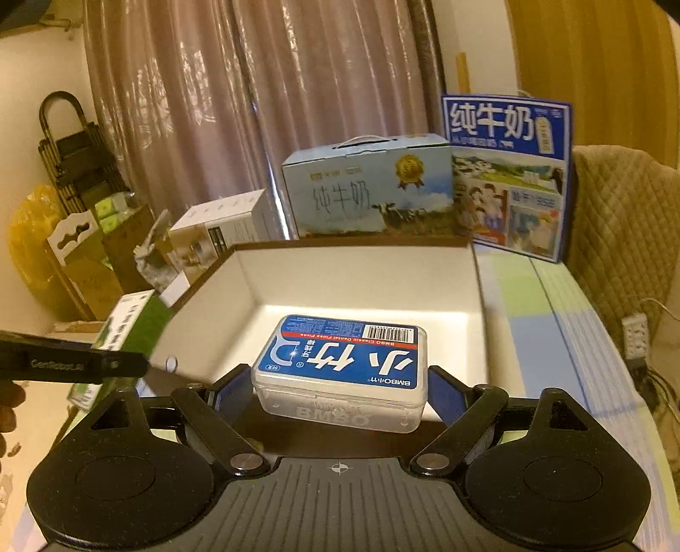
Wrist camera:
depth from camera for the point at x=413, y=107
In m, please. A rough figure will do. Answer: 1.14
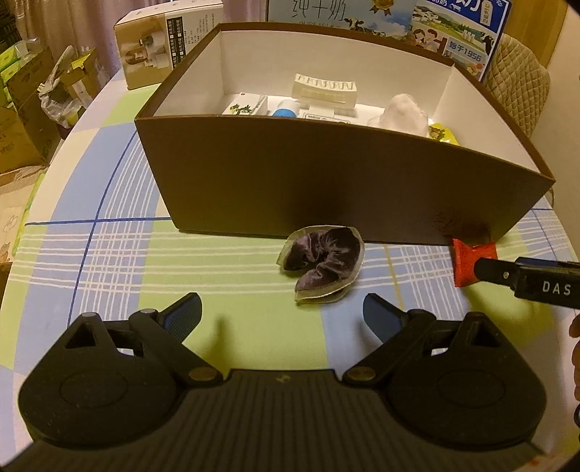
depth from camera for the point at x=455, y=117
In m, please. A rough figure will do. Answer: 0.31
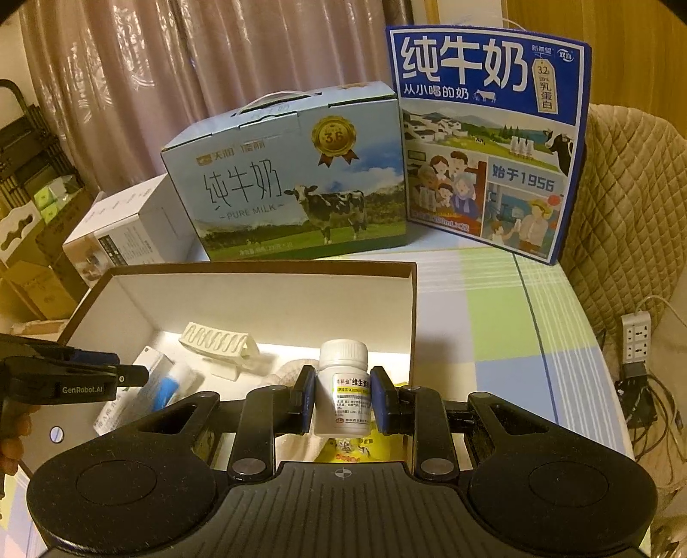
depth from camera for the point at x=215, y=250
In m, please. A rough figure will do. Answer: 0.41
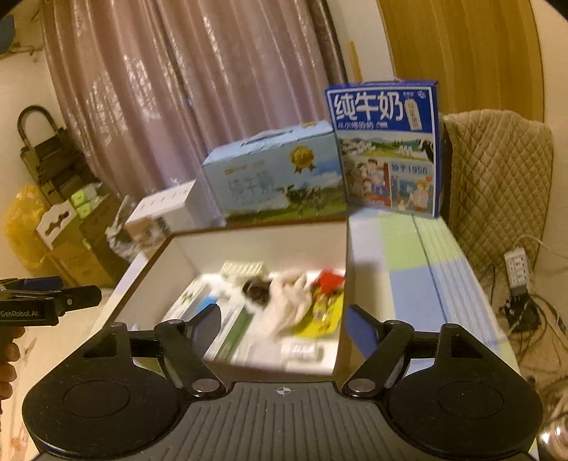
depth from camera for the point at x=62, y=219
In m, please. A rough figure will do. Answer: 1.19
